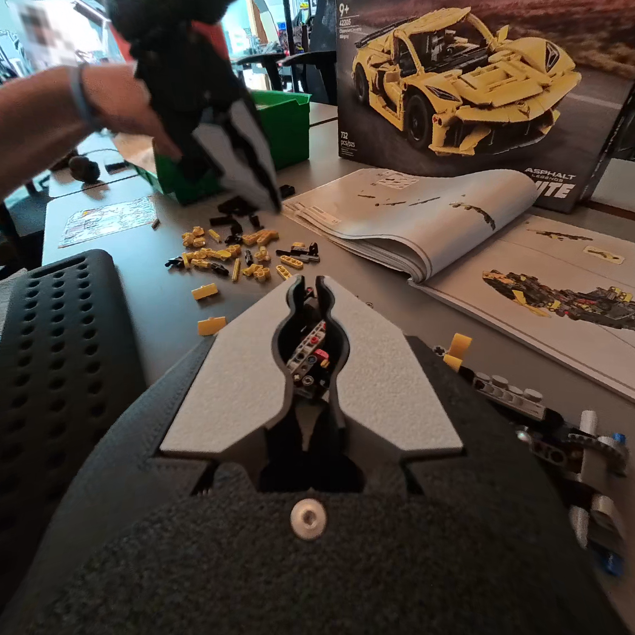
Input: Which object has the greater depth, the green bin near (285, 127) or the open instruction booklet near (423, 221)?
Output: The green bin
Input: Is the spot at pixel (604, 342) more remote from the camera than the sticker sheet near (109, 218)?
Output: No
Input: Going by depth from the camera, is the spot at pixel (237, 610) the nearer one relative to the spot at pixel (203, 102)?
Output: Yes
Input: If I'm looking through this camera, how far away is the spot at pixel (392, 409), in centimetres?
Output: Around 7 centimeters
Input: What's the straight distance from the sticker sheet near (109, 218) over to the open instruction booklet near (423, 221), in centimetres?
Output: Around 47 centimeters
Input: Pick the nearer of the spot at pixel (448, 68) and the spot at pixel (62, 400).
Output: The spot at pixel (62, 400)
Input: In this picture, how far from the camera is the spot at pixel (301, 8), in centimetres?
Output: Around 406 centimeters
Input: Estimate how far the spot at pixel (203, 102) lies from the spot at pixel (448, 68) in the physical scene. [centimetres]
Output: Around 30 centimeters
